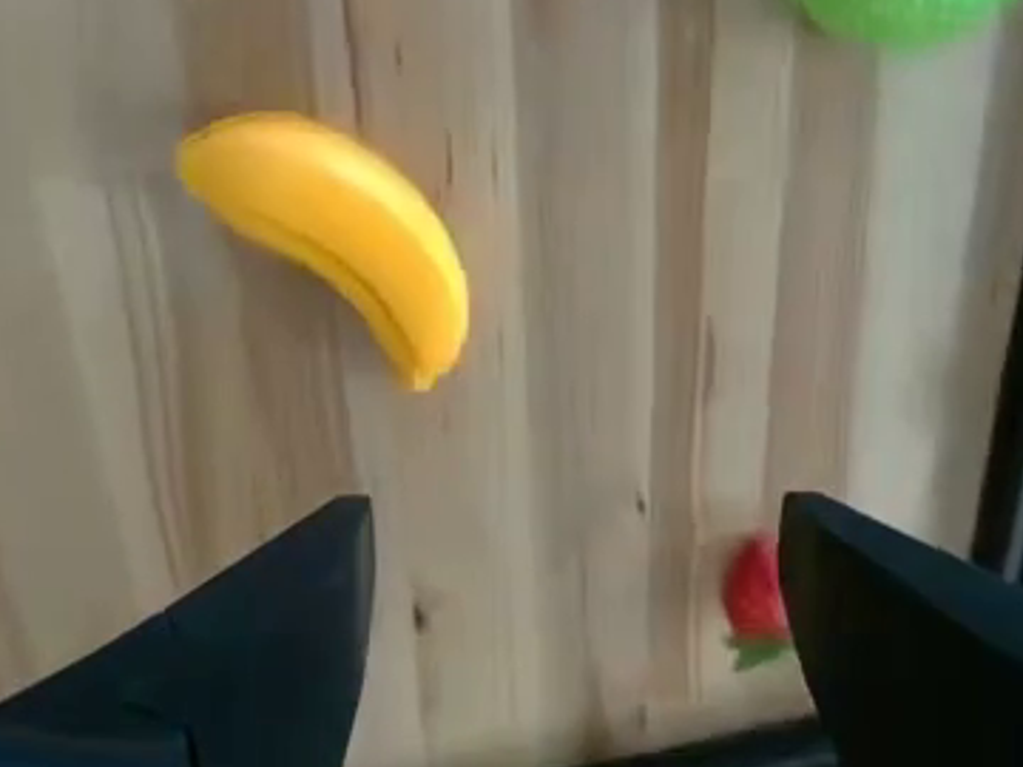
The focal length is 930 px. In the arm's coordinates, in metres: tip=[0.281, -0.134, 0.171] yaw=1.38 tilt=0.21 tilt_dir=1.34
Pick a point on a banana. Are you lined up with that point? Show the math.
Banana: at (333, 237)
Going straight down, the gripper lands at: (409, 242)
Error right in the image ≈ -0.020 m
Error up in the image ≈ 0.003 m
Image right, in the arm's axes = (cos(yaw), sin(yaw)) = (cos(1.38), sin(1.38)) = (0.190, 0.982)
Image up, in the arm's axes = (-sin(yaw), cos(yaw)) = (-0.982, 0.190)
Move = error right * image right + error up * image up = -0.020 * (0.190, 0.982) + 0.003 * (-0.982, 0.190) = (-0.007, -0.019) m
New position = tip + move = (0.281, -0.134) + (-0.007, -0.019) = (0.274, -0.153) m
Distance to move = sqrt((-0.007)^2 + (-0.019)^2) = 0.02025 m
Lined up (within 0.02 m)? 0.02025 >= 0.02, so no
